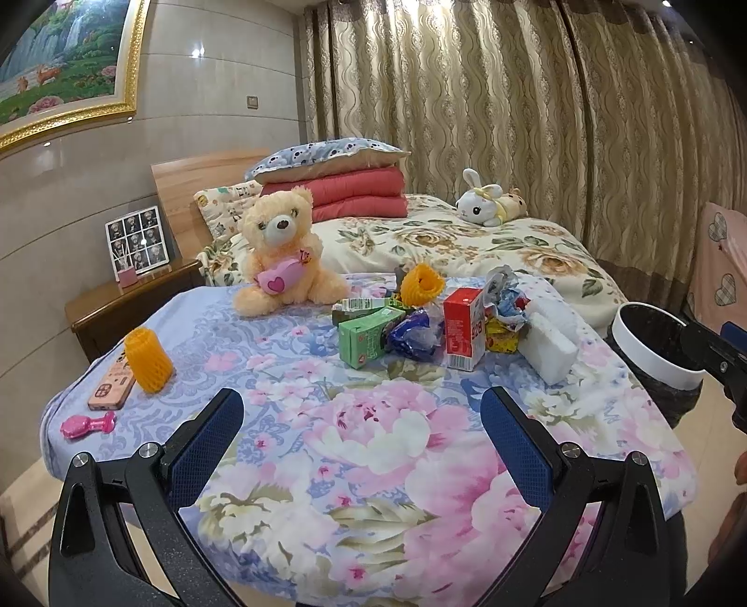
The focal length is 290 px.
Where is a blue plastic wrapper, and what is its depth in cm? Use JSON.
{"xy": [416, 338], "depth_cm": 31.9}
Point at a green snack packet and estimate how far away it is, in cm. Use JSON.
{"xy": [364, 335], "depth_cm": 32.0}
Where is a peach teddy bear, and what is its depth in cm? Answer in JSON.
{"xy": [276, 224], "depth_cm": 42.9}
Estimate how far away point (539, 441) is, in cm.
6.7
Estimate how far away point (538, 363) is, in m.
0.279
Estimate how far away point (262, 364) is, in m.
0.353
